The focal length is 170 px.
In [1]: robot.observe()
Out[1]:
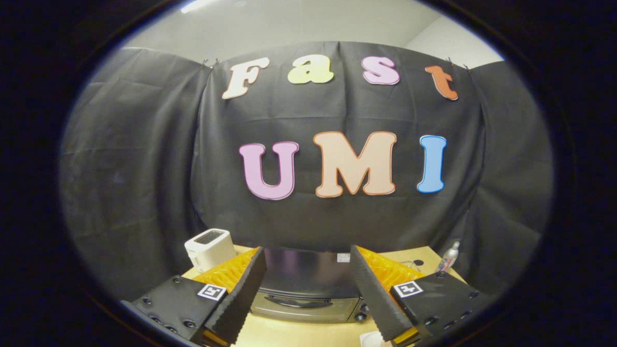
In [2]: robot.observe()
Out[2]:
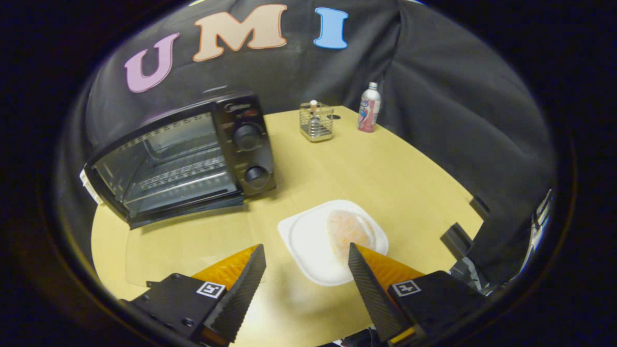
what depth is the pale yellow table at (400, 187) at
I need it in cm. The depth is 32.3 centimeters.
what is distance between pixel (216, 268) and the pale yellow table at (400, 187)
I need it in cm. They're about 35.4 centimeters apart.
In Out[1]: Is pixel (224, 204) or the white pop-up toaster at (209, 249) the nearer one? It's the white pop-up toaster at (209, 249).
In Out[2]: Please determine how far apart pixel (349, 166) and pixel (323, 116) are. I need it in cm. Around 17.3 centimeters.
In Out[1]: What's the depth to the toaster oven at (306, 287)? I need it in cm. About 29.8 centimeters.
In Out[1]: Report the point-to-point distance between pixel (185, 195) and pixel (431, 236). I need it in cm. About 142.0 centimeters.
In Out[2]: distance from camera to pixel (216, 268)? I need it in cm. Roughly 8.7 centimeters.
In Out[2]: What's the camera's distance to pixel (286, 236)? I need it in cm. Approximately 22.8 centimeters.
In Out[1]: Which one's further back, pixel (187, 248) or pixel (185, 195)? Pixel (185, 195) is farther.
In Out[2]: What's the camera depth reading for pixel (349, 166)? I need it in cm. About 38.5 centimeters.
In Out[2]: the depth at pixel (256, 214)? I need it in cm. It's about 27.0 centimeters away.
